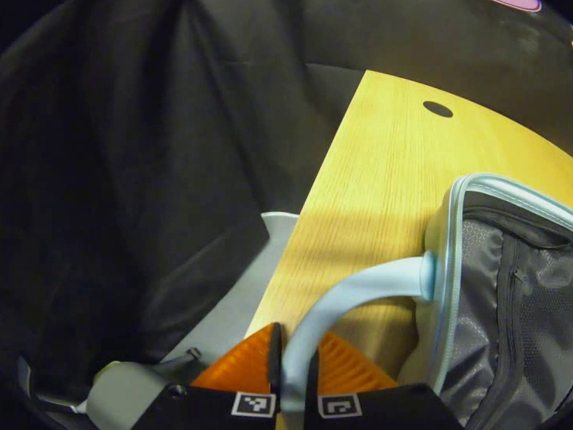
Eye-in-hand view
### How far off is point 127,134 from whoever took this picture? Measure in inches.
14.4 inches.

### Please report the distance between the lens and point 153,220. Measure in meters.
0.495 meters.

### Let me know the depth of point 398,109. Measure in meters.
0.313 meters.

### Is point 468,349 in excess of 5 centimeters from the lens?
Yes.

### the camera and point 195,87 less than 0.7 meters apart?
Yes.

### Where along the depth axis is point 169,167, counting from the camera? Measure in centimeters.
48.3 centimeters.

